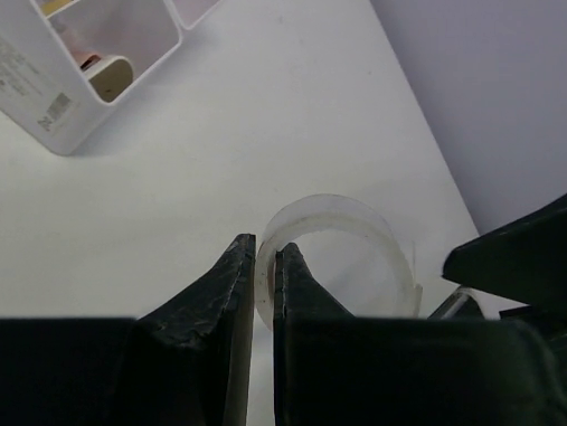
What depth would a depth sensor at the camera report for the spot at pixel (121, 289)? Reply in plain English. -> I'd say 28cm.
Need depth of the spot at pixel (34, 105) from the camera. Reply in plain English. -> Roughly 25cm from the viewpoint.
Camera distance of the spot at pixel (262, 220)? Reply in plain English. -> 39cm from the camera.
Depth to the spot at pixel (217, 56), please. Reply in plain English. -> About 42cm from the camera.
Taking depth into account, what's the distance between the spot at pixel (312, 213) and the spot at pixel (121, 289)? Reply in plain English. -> It comes to 18cm.
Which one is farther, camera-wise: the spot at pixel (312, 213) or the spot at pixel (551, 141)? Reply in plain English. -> That's the spot at pixel (551, 141).
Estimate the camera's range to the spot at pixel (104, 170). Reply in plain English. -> About 30cm.
